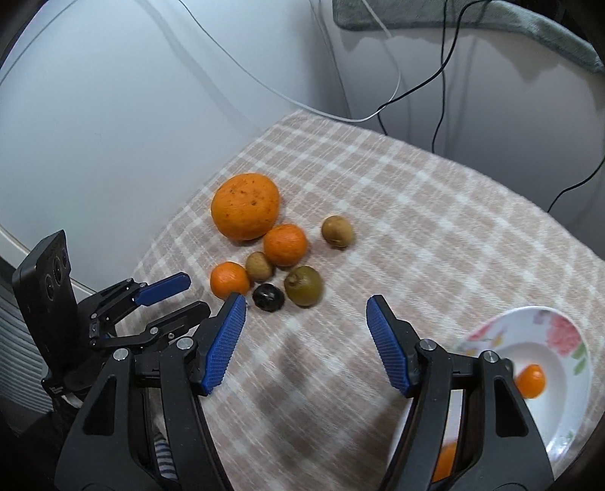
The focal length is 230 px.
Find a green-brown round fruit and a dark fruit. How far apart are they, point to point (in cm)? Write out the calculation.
Green-brown round fruit: pixel (303, 285), depth ~ 17.6 cm
Dark fruit: pixel (267, 297), depth ~ 18.9 cm
Difference across the image ~ 3.3 cm
Depth difference = 18.9 - 17.6 = 1.3 cm
Distance = sqrt(difference across the image**2 + depth difference**2) = sqrt(3.3**2 + 1.3**2) = 3.5 cm
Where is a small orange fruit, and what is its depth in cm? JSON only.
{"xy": [227, 278], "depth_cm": 19.3}
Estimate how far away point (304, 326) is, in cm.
18.3
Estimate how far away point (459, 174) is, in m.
0.20
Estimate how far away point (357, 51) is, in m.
0.32
